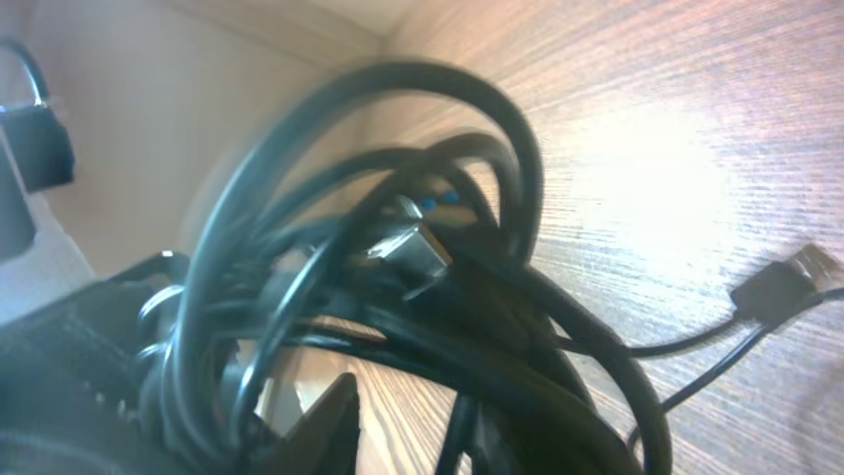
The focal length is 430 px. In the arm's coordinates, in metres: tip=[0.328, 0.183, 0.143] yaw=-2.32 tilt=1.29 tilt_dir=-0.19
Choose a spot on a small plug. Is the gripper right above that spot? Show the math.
Small plug: at (791, 280)
Where the gripper would land: (416, 393)
Offset right in the picture ≈ 0.022 m
Offset up in the picture ≈ 0.052 m
Picture right, in the arm's axes = (cos(yaw), sin(yaw)) = (cos(-2.32), sin(-2.32)) = (-0.681, -0.732)
Picture up, in the arm's axes = (-sin(yaw), cos(yaw)) = (0.732, -0.681)
Move = offset right × picture right + offset up × picture up = 0.022 × (-0.681, -0.732) + 0.052 × (0.732, -0.681) = (0.023, -0.052) m
New position = tip + move = (0.328, 0.183) + (0.023, -0.052) = (0.351, 0.131) m
Distance to move = √(0.023² + (-0.052)²) = 0.057 m
Lined up (within 0.02 m)? 0.057 ≥ 0.02, so no
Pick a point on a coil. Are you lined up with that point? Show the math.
Coil: at (396, 265)
Where the gripper would land: (416, 393)
Offset right in the picture ≈ 0.021 m, after correcting for the viewing angle (in raw pixels, the point is left of the landing spot)
Offset up in the picture ≈ 0.019 m
Picture right, in the arm's axes = (cos(yaw), sin(yaw)) = (cos(-2.32), sin(-2.32)) = (-0.681, -0.732)
Picture up, in the arm's axes = (-sin(yaw), cos(yaw)) = (0.732, -0.681)
Move = offset right × picture right + offset up × picture up = 0.021 × (-0.681, -0.732) + 0.019 × (0.732, -0.681) = (0.000, -0.028) m
New position = tip + move = (0.328, 0.183) + (0.000, -0.028) = (0.328, 0.155) m
Distance to move = √(0.000² + (-0.028)²) = 0.028 m
Lined up (within 0.02 m)? 0.028 ≥ 0.02, so no
